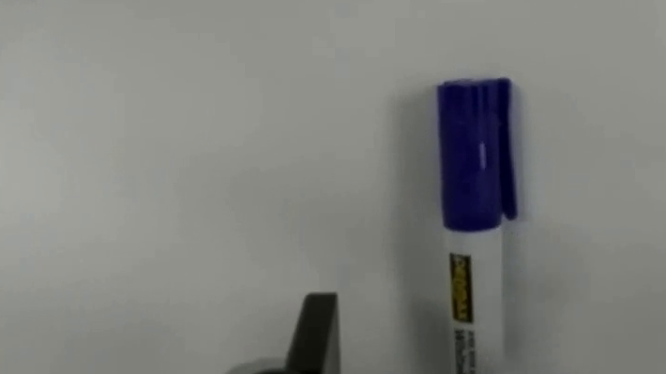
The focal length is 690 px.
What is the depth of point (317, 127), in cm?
18.7
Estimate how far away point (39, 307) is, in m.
0.21
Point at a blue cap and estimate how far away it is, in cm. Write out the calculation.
Location: (472, 100)
Edges: (474, 81), (480, 230)
Apparent span = sqrt((480 - 474)**2 + (230 - 81)**2) = 149 px
Physical span ~ 3.8 cm
Depth = focal length * physical span / apparent span = 690 * 3.8 / 149 = 17.6 cm
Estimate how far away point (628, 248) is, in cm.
19.0
